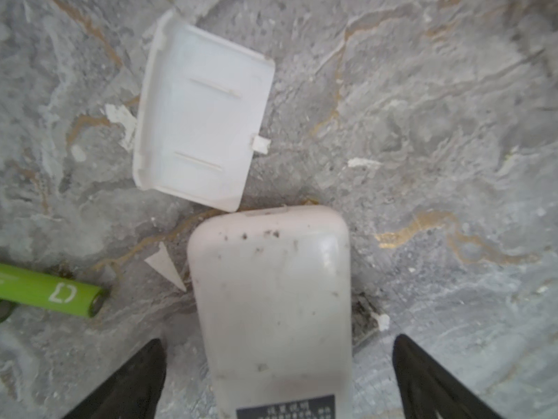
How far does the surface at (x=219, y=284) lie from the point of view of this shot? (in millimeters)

74

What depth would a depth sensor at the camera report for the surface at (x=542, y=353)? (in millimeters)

114

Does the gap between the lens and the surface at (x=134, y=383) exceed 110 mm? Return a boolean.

false

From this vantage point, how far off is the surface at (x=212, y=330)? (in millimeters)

78

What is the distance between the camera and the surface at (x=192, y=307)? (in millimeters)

94

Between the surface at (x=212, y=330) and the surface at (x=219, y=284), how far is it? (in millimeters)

16

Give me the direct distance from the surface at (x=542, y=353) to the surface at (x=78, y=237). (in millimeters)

212

